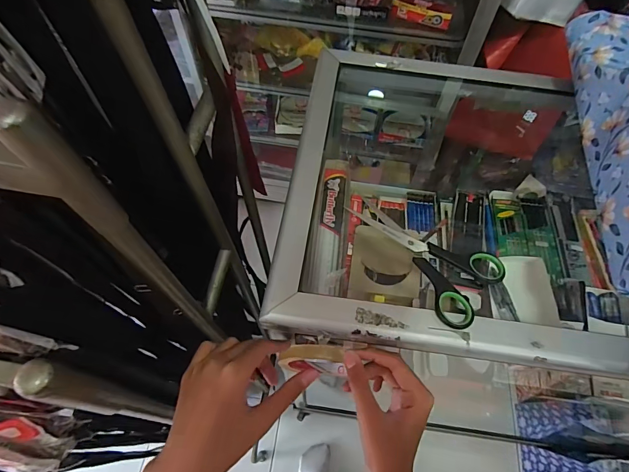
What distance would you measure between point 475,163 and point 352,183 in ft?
2.35

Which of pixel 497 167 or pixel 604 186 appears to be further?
pixel 497 167

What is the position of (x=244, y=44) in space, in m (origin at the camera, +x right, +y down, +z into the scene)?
(-0.228, -0.631, 1.202)

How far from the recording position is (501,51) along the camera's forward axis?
2.879ft

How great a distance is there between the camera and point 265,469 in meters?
1.14

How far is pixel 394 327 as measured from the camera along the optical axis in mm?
314

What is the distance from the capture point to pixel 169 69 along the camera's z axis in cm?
36.5

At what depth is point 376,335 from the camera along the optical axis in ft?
1.03

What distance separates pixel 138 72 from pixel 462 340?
0.33 metres

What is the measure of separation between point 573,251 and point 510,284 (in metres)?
0.14

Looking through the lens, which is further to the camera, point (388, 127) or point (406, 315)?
point (388, 127)

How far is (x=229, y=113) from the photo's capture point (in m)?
0.44

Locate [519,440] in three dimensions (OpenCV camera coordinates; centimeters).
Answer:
(65.6, 65.1, 114.7)

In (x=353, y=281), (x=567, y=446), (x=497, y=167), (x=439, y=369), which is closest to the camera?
(x=439, y=369)

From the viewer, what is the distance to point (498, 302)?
0.51 metres

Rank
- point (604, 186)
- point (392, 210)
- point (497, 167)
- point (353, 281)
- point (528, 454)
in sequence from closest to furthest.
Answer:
point (604, 186)
point (353, 281)
point (392, 210)
point (528, 454)
point (497, 167)

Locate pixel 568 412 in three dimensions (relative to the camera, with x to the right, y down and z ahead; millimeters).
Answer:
(734, 508, 1031)

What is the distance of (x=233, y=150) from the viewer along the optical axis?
0.49 m

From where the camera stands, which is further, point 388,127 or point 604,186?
point 388,127

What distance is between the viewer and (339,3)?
0.89 meters

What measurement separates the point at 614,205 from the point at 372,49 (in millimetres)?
966

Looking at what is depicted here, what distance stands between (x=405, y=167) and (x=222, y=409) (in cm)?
133.3

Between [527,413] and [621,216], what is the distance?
1.12 meters
